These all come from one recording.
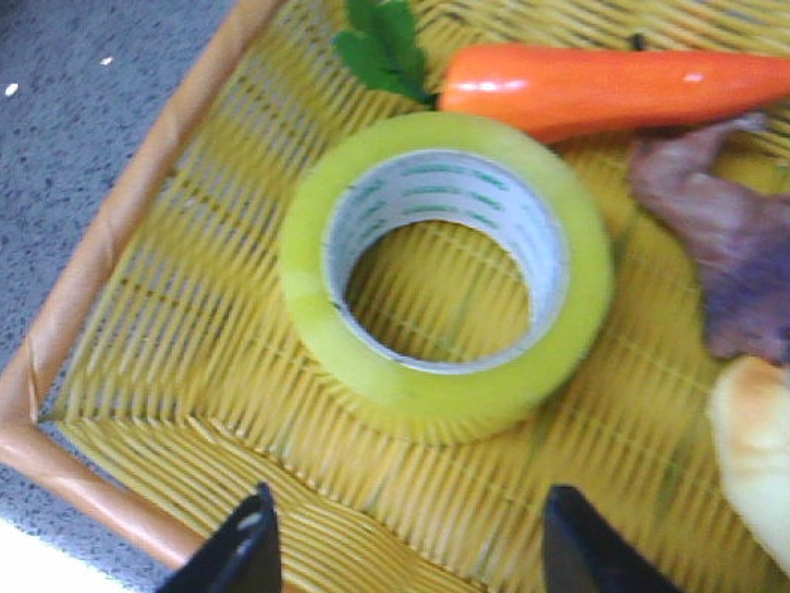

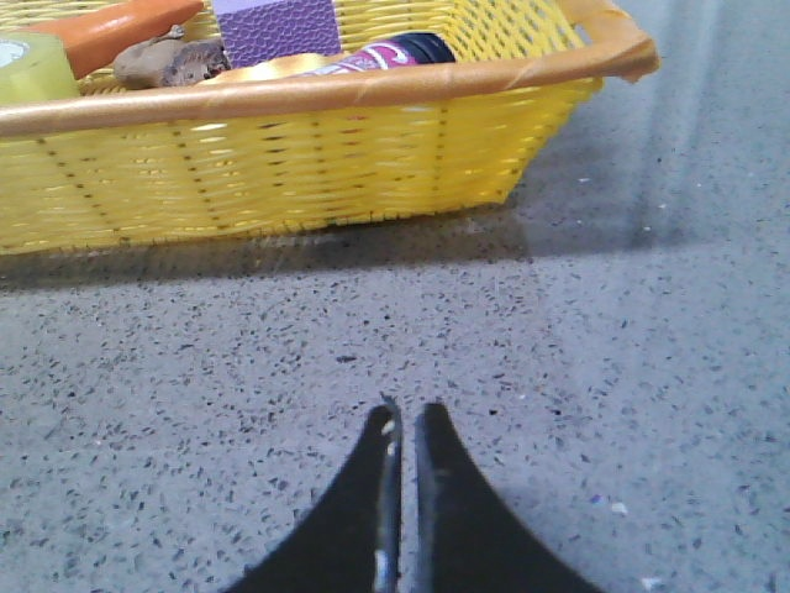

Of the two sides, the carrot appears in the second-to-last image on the right.
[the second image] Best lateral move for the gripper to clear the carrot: right.
